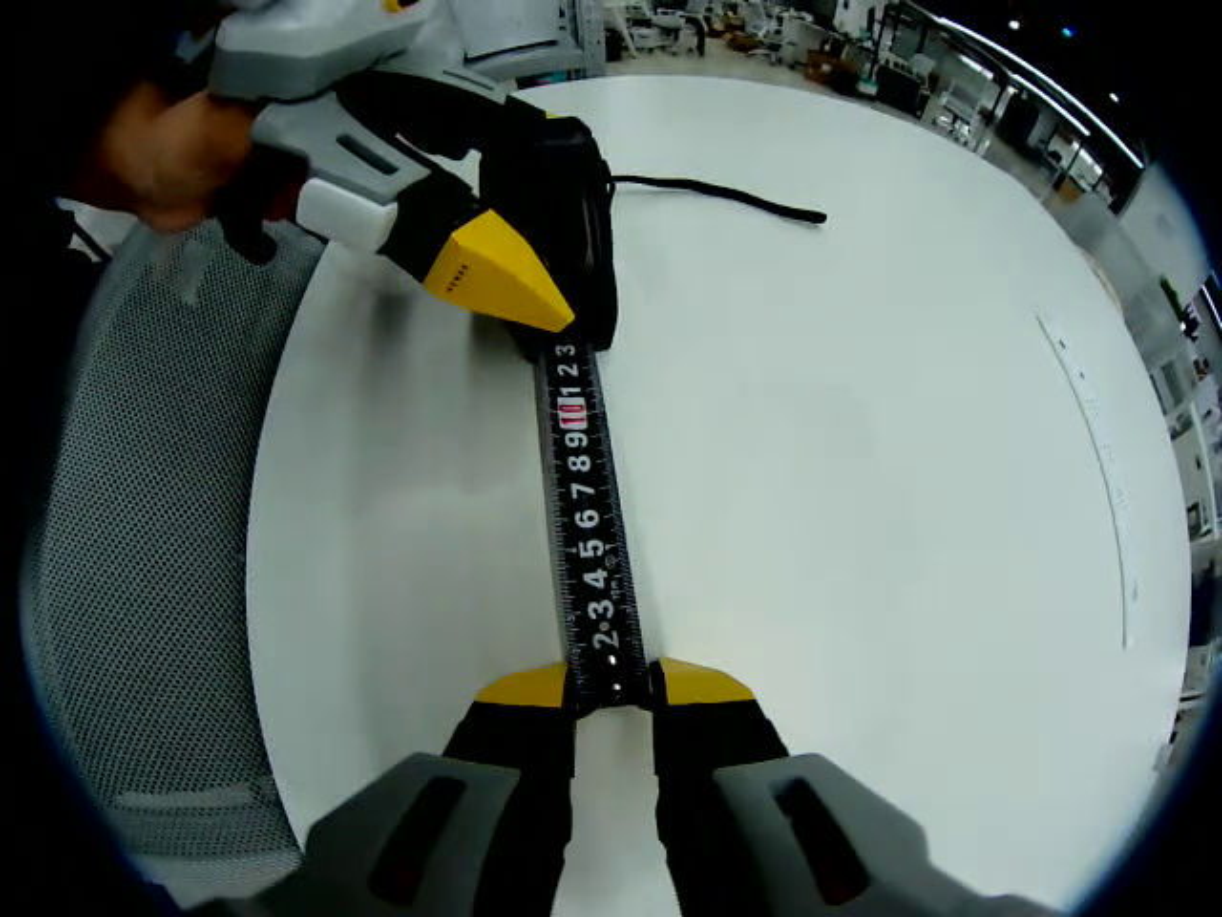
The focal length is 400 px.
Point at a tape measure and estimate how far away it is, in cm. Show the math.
Pixel: (596, 597)
Edge pixels: (550, 529), (622, 519)
Apparent size = √((622 - 550)² + (529 - 519)²) = 73 px
True size ≈ 2.3 cm
Depth = focal length · true size / apparent size = 400 · 2.3 / 73 = 12.6 cm
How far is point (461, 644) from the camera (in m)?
0.128
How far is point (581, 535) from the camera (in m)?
0.126
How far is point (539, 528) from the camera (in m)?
0.142
